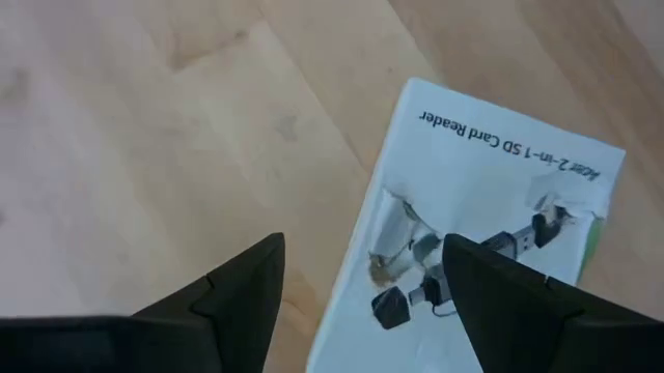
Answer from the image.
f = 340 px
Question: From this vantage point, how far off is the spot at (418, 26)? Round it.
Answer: ~15 centimetres

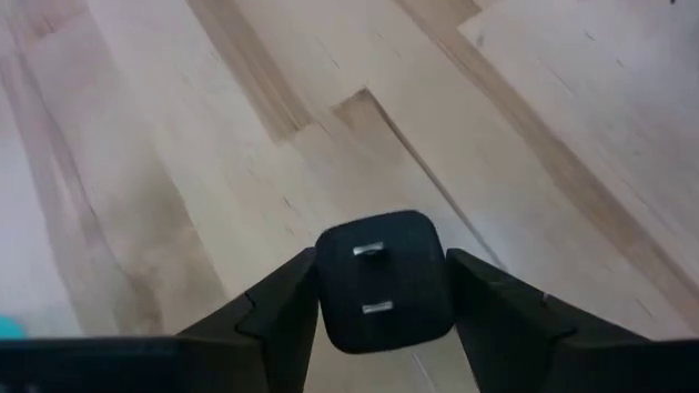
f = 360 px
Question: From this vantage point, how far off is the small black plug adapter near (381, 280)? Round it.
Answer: ~9 centimetres

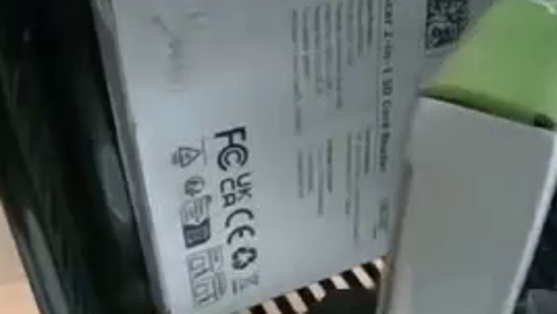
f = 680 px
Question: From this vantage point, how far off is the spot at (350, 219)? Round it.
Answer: ~17 centimetres

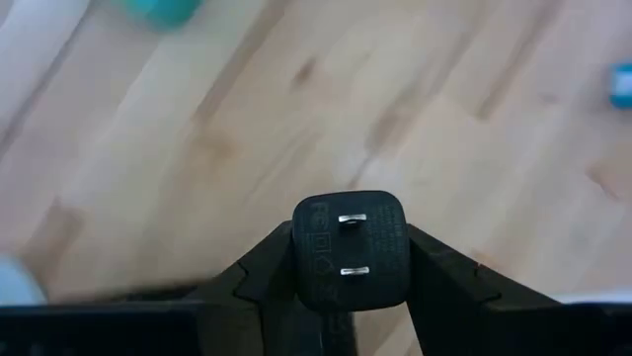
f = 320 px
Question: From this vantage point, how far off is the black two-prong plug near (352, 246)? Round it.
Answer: ~8 centimetres

